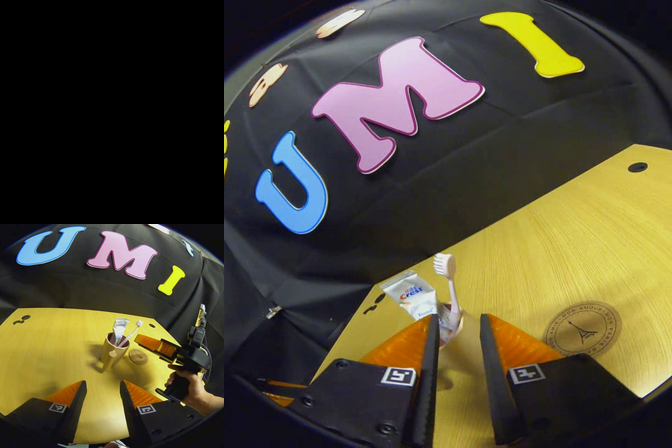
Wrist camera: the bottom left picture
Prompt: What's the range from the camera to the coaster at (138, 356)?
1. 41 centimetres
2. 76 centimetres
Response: 1

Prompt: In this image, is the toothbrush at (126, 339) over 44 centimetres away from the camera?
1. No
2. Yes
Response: 1

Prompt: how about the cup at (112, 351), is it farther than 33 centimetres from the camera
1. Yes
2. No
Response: 2

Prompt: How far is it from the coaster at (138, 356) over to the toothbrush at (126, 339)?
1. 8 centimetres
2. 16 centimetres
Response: 2

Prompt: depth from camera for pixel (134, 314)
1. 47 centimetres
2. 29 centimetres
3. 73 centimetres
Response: 3

